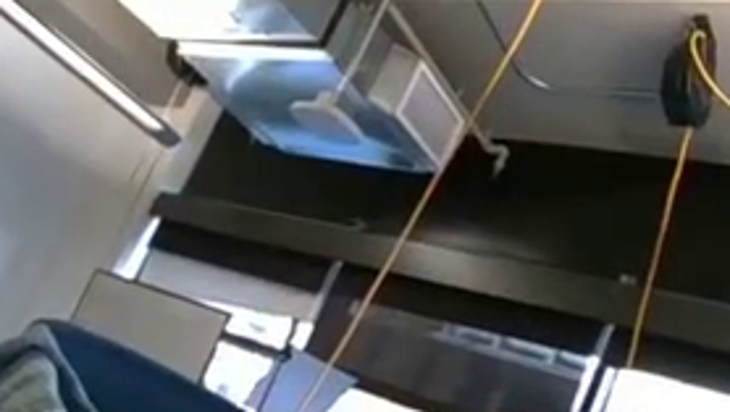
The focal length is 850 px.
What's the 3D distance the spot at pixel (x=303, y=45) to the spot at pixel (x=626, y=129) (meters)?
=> 1.37
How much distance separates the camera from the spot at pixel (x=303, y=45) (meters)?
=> 3.60
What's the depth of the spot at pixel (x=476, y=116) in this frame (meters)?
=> 3.97
